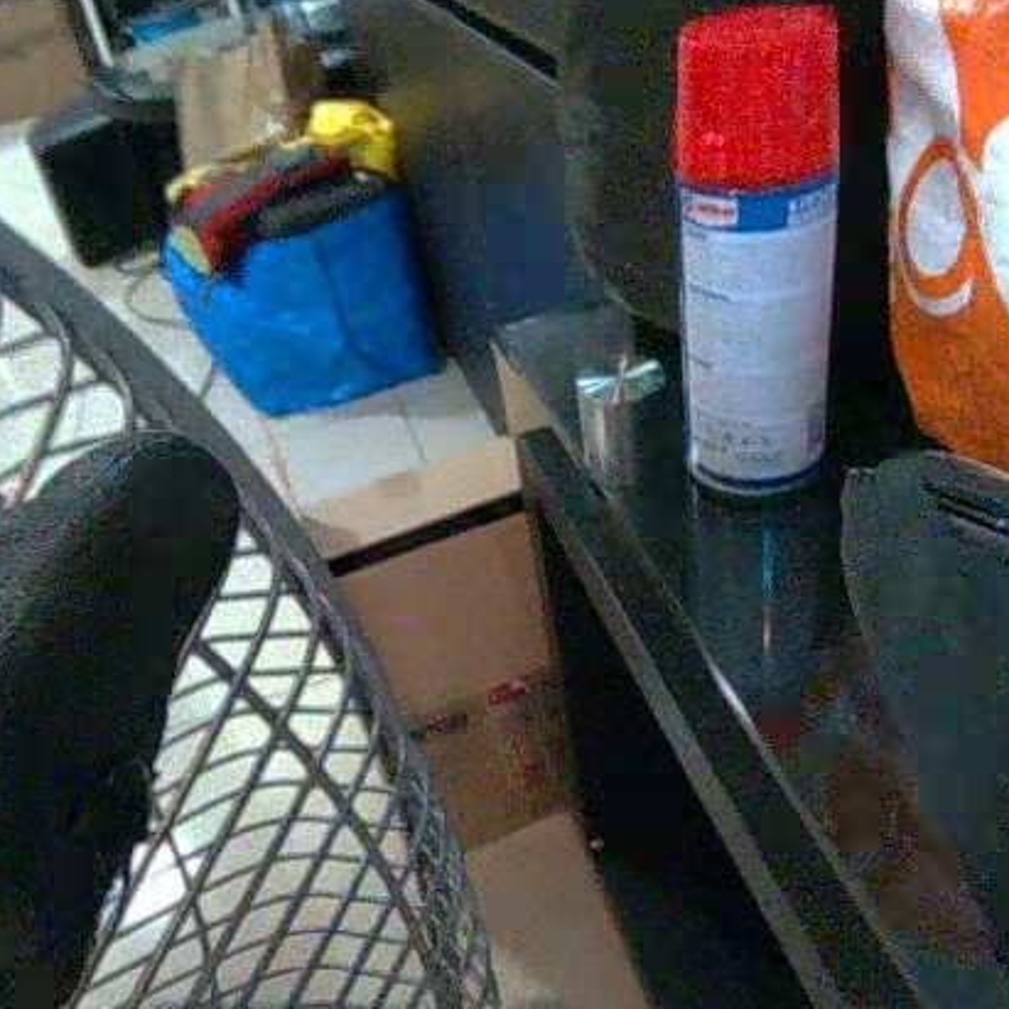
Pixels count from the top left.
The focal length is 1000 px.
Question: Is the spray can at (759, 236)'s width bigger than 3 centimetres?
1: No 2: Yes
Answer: 2

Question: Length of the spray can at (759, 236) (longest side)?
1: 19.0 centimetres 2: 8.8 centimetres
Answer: 1

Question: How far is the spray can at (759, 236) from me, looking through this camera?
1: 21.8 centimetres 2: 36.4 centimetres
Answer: 2

